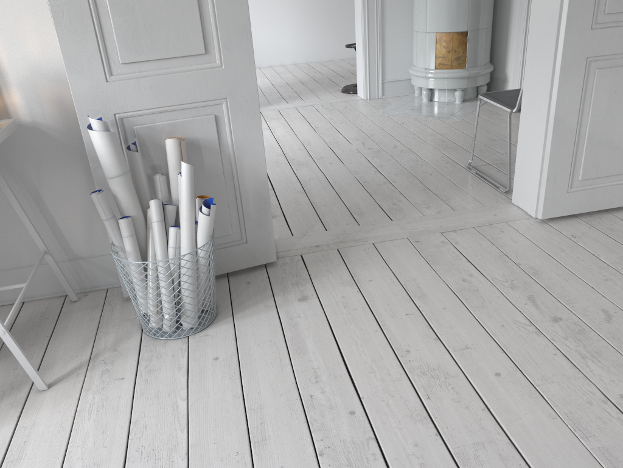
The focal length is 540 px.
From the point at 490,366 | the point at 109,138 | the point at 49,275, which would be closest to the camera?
the point at 490,366

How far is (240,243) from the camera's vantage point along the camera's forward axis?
2336 millimetres

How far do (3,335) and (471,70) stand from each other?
4.32m

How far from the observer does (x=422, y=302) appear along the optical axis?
2101 mm

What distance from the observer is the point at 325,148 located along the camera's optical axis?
402cm

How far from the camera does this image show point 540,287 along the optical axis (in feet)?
7.03

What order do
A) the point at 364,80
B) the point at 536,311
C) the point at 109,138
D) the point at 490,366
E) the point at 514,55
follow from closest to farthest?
the point at 490,366
the point at 109,138
the point at 536,311
the point at 514,55
the point at 364,80

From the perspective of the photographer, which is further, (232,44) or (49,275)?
(49,275)

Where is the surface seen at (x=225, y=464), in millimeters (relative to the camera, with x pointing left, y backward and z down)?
(234, -1465, 629)

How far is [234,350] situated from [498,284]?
108 centimetres

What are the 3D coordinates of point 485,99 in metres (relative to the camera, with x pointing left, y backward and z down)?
(-1.02, -3.15, -0.78)

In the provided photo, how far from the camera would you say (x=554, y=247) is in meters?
2.42

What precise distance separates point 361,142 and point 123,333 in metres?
2.54

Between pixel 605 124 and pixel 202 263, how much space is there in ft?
6.29

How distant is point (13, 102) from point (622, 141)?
103 inches

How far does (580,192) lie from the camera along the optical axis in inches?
103

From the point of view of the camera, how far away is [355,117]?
4.79m

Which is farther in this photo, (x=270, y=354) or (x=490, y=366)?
(x=270, y=354)

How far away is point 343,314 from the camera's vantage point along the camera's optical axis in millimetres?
2064

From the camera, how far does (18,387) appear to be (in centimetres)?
181

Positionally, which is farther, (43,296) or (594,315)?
(43,296)

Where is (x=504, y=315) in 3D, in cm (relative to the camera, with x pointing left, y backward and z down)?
(-71, -199, 31)

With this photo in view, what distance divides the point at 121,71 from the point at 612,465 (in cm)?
193
